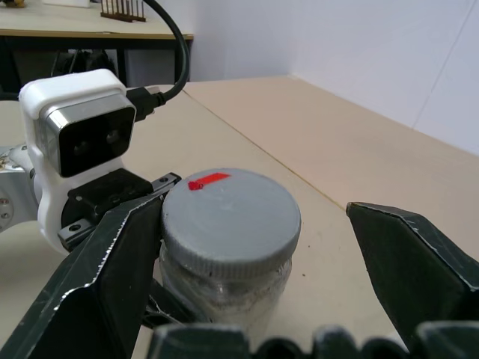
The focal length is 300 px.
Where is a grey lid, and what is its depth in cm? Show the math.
Location: (233, 228)
Opposite edges: (162, 223), (300, 223)
Apparent size = 300 − 162 = 138 px
Real size ≈ 4.3 cm
Distance = focal length × real size / apparent size = 300 × 4.3 / 138 = 9.3 cm
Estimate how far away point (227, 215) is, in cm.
9.2
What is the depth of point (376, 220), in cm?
8.5
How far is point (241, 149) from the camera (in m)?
0.470
